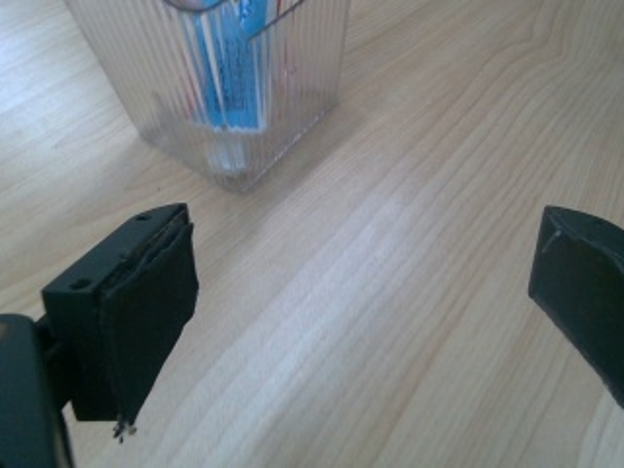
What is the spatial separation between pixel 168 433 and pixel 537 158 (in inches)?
9.52

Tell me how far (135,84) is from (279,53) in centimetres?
7.3

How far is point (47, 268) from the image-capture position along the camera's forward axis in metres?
0.208

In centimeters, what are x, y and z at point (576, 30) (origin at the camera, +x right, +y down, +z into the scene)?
(20.9, -16.1, 32.0)

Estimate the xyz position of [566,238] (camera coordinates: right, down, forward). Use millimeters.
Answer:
(53, 1, 84)

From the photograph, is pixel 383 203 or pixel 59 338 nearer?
pixel 59 338

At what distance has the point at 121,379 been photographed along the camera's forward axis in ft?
0.237

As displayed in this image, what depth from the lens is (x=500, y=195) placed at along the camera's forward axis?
23.1 centimetres

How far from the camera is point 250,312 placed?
0.642 feet

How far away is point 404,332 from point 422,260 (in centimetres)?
3.9

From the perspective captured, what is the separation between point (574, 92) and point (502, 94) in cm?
5.3

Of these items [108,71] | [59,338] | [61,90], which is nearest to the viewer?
[59,338]

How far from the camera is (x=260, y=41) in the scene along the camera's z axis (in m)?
0.176

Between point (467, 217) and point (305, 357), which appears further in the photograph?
point (467, 217)

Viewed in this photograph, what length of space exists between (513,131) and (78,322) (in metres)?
0.264

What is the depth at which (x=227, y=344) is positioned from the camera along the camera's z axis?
0.188 m

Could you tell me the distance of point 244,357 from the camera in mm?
185

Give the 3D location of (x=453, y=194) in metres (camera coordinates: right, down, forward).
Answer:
(0.079, -0.022, 0.232)

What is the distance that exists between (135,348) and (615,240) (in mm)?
92

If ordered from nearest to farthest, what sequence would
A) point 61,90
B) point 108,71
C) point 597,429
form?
point 597,429
point 108,71
point 61,90

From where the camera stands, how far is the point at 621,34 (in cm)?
31.8

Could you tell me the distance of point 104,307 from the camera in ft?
0.222

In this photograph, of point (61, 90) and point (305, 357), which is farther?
point (61, 90)
